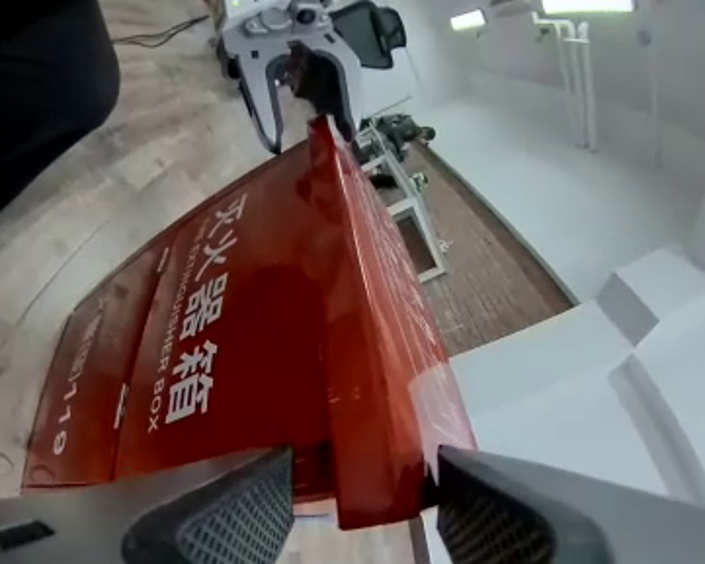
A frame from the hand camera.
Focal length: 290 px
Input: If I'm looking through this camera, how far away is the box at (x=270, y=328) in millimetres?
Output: Approx. 148mm.
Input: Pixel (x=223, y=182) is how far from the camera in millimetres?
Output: Approx. 1134mm.
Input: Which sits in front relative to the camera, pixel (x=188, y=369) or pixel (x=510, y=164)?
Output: Pixel (x=188, y=369).
